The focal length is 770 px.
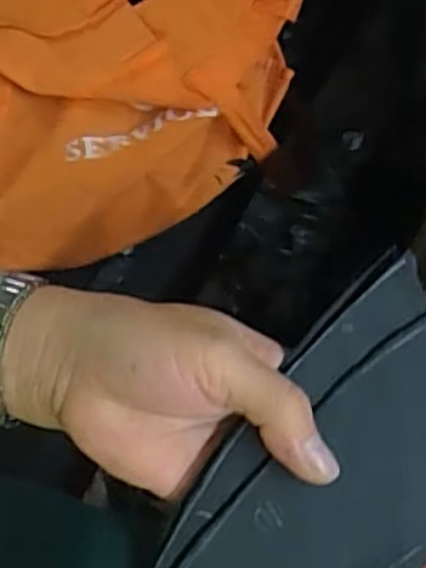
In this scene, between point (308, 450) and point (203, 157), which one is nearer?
point (308, 450)

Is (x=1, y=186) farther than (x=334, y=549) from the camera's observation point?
Yes

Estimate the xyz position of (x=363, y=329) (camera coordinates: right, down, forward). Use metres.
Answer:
(0.055, 0.017, 0.288)

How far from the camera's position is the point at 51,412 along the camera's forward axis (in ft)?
0.981

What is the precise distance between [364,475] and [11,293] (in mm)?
153

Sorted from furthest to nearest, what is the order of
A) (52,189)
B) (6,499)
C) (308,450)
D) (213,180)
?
(213,180) > (52,189) > (6,499) > (308,450)

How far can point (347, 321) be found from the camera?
289mm

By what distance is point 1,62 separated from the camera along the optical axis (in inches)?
22.91

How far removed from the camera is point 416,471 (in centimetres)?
28.5

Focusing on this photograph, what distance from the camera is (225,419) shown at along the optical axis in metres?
0.294

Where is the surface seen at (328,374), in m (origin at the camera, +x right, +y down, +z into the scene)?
(0.042, 0.033, 0.288)

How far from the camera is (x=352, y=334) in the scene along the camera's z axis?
0.289 m

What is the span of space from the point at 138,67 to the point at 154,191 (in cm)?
9.2

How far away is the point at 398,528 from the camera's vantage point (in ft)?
0.920

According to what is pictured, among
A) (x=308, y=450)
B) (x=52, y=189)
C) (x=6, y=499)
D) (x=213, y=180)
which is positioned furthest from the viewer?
(x=213, y=180)

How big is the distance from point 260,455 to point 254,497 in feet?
0.048

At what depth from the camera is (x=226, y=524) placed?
11.00 inches

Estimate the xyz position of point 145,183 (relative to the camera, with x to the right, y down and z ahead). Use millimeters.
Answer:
(-49, -72, 552)

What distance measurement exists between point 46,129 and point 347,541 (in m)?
0.398

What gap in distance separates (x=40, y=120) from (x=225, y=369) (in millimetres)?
371

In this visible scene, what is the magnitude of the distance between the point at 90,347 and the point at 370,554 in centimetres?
12.3

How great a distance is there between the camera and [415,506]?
0.926 feet

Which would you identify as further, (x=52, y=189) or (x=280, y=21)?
(x=280, y=21)
